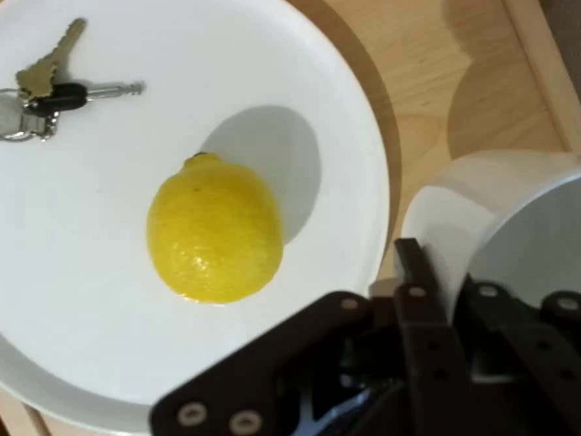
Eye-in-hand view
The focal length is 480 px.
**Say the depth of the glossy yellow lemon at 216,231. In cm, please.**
22.3 centimeters

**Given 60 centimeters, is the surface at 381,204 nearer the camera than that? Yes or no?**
yes

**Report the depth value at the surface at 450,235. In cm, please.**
14.2 centimeters

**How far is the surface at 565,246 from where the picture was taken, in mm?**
183 millimeters

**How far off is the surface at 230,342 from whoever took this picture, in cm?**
29.4 centimeters

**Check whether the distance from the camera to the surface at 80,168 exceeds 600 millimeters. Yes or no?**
no

